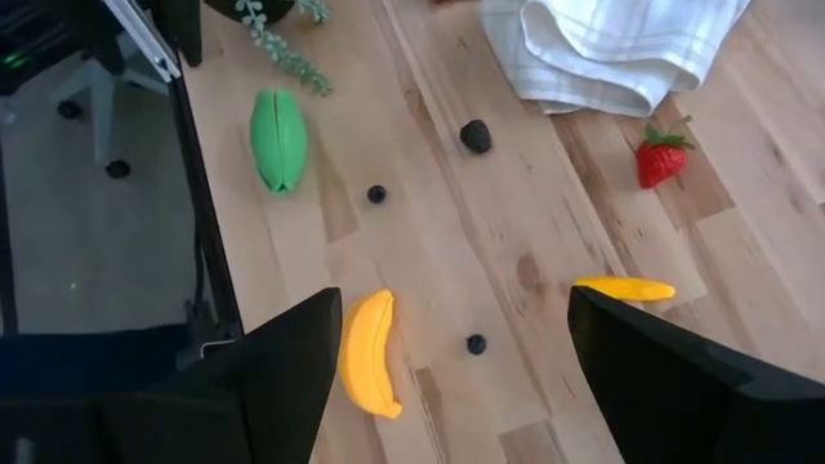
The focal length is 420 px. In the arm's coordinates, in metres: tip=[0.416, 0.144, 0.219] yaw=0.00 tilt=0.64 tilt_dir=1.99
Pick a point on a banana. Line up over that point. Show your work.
Banana: pixel (368, 367)
Spot straight below the gripper: (519, 318)
Gap right in the picture ≈ -0.109 m
Gap up in the picture ≈ -0.037 m
Picture right, in the arm's axes = (cos(yaw), sin(yaw)) = (cos(0.00), sin(0.00)) = (1.000, 0.000)
Picture up, in the arm's axes = (-sin(yaw), cos(yaw)) = (0.000, 1.000)
Move = gap right × picture right + gap up × picture up = -0.109 × (1.000, 0.000) + (-0.037) × (0.000, 1.000) = (-0.109, -0.037) m
Goal = tip + move = (0.416, 0.144) + (-0.109, -0.037) = (0.307, 0.107) m
Length of the move = √((-0.109)² + (-0.037)²) = 0.115 m
Lined up to begin with (within 0.02 m)? 0.115 ≥ 0.02, so no
